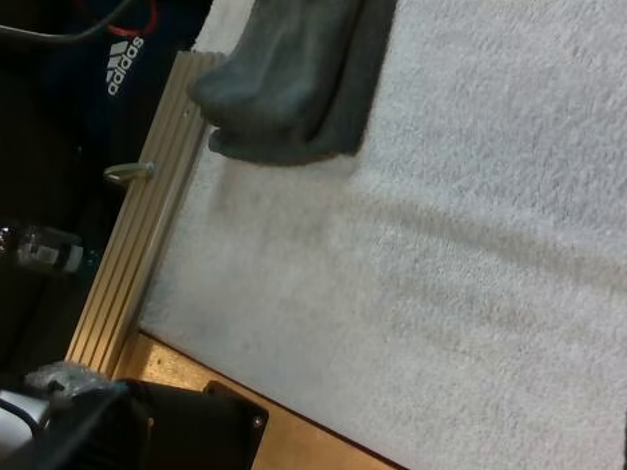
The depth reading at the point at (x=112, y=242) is 0.762 metres.
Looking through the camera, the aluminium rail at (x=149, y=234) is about 0.728 metres away.
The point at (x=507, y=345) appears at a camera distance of 0.445 metres.
